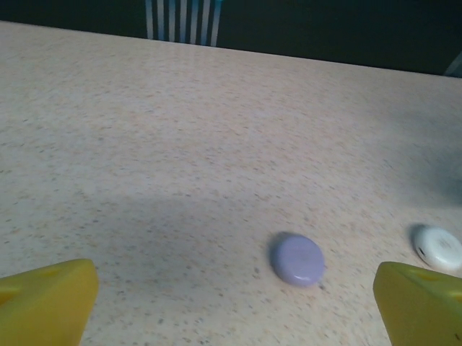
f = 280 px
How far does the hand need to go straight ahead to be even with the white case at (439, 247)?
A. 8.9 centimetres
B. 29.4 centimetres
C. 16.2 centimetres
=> C.
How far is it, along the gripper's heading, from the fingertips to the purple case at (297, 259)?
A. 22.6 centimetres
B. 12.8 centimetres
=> B.
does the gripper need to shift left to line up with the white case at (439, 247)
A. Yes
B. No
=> B.
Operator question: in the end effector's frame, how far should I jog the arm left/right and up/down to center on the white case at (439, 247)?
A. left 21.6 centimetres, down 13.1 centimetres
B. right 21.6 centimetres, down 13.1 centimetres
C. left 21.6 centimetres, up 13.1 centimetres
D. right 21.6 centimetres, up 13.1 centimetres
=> B.
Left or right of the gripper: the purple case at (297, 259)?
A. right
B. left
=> A.
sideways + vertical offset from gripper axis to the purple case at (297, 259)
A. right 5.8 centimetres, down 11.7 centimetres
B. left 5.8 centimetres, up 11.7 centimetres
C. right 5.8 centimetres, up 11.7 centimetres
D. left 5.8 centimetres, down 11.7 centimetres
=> A.
